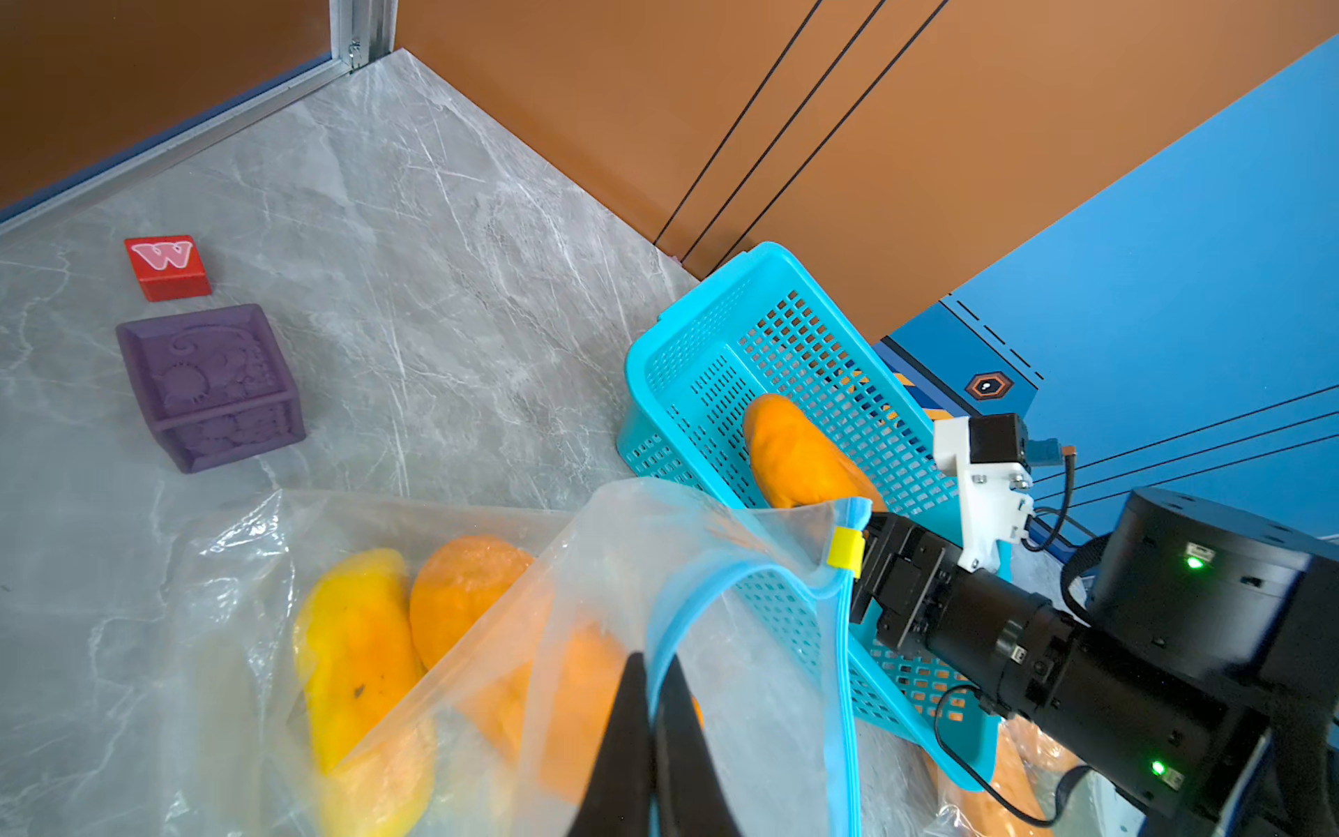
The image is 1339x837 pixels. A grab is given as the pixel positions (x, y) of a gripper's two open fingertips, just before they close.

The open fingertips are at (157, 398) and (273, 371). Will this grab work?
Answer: No

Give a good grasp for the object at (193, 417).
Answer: [[116, 414], [308, 372]]

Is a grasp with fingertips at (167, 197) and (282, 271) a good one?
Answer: No

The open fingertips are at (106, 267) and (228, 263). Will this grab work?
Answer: Yes

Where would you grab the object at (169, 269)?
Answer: [[111, 280], [229, 271]]

